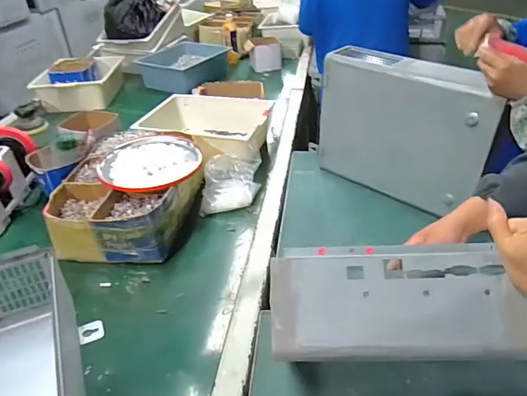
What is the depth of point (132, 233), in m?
0.913
